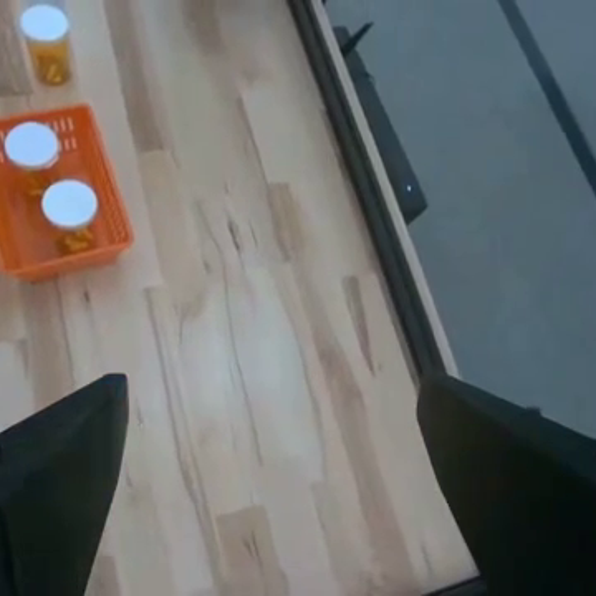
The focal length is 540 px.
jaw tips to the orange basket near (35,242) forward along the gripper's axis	39.8 cm
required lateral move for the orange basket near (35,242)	Left
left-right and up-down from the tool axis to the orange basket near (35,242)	Left: 18.7 cm; down: 7.0 cm
